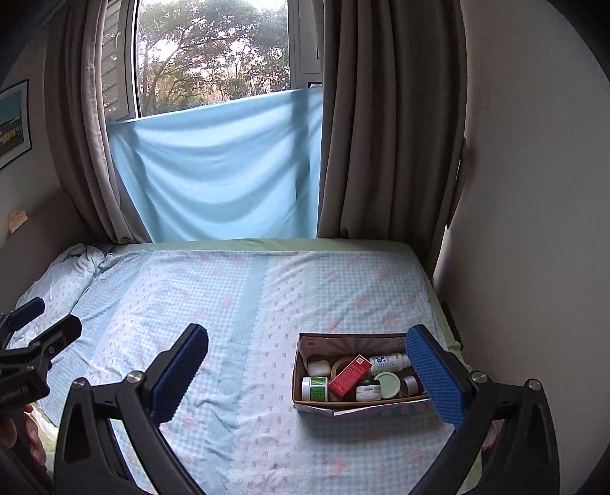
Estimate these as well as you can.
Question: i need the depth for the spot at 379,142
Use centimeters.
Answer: Around 75.5cm.

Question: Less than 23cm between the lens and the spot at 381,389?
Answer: No.

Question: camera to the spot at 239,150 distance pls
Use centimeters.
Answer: I'd say 97.6cm.

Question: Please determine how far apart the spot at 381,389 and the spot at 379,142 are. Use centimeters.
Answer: The distance is about 79.8cm.

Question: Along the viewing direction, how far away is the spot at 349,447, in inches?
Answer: 15.1in or so.

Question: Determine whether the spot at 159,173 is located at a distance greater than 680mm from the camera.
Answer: Yes.

